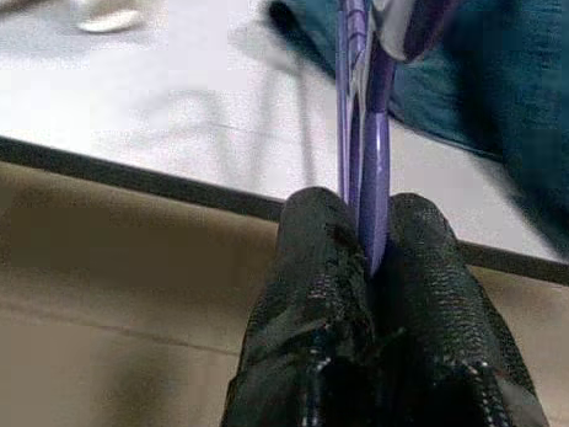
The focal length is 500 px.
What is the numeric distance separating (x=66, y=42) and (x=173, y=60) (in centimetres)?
5.5

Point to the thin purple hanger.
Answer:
[357, 103]

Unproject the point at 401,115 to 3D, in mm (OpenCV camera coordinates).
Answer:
(68, -57, 281)

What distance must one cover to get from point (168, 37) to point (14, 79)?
0.086 meters

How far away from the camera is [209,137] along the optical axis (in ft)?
0.799

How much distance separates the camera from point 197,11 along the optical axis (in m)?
0.310

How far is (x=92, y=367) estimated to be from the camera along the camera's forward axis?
878mm

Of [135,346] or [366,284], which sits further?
[135,346]

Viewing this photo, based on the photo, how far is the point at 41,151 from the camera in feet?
0.737

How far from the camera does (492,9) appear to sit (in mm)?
252

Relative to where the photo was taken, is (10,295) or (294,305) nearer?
(294,305)

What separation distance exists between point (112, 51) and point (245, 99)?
3.02 inches

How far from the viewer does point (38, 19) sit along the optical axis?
275 mm

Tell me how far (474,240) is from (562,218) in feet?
0.175

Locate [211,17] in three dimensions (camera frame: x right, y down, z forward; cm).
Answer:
(-4.6, -12.4, 31.0)

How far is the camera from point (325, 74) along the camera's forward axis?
0.293 m

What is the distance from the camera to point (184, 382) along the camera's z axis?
0.880 meters

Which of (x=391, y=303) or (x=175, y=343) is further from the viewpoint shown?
(x=175, y=343)
